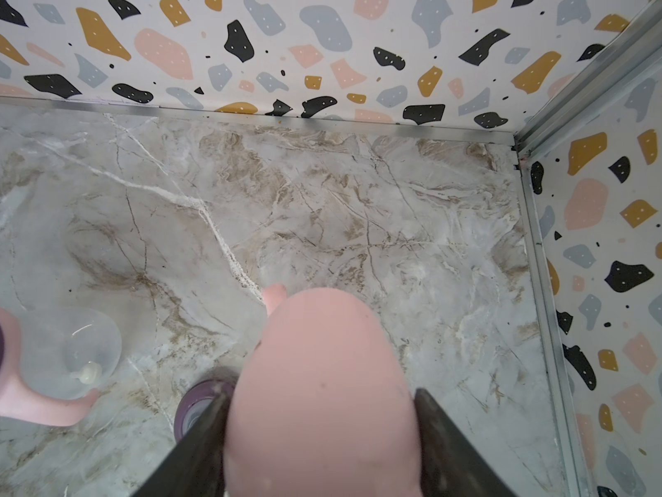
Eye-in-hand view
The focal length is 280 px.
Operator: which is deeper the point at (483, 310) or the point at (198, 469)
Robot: point at (483, 310)
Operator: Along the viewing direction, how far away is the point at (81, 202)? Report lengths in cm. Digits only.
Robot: 32.3
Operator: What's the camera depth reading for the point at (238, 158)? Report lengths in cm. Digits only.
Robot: 35.8
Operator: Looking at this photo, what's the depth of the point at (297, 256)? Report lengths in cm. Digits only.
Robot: 33.1
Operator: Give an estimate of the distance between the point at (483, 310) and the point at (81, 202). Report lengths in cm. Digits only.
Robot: 49.4
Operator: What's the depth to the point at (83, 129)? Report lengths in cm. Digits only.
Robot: 34.9
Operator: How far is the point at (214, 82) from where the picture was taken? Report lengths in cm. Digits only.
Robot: 35.6
